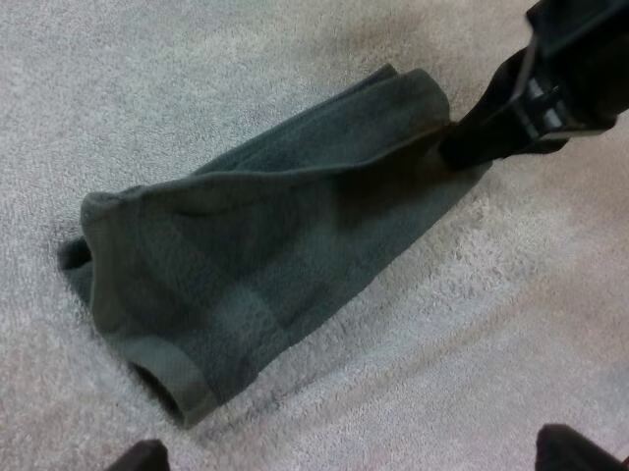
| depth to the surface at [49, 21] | 34.2cm |
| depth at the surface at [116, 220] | 29.8cm |
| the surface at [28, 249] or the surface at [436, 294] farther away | the surface at [436, 294] |
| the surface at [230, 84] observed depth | 37.7cm |
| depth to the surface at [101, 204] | 29.5cm |
